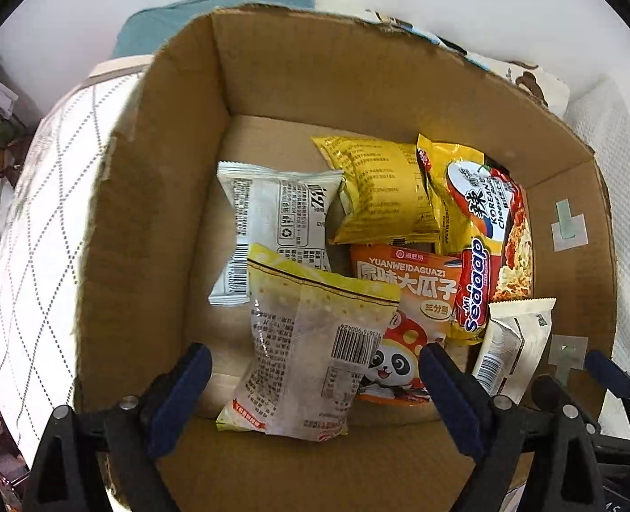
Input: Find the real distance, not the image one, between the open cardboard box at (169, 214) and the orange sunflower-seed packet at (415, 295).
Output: 153 millimeters
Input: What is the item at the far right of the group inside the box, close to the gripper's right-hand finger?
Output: a small white packet
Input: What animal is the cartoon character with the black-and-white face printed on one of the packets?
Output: panda
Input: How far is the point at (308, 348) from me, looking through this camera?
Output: 130 millimeters
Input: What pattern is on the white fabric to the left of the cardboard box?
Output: dashed diamond lattice
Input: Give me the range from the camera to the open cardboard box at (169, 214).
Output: 133 millimeters
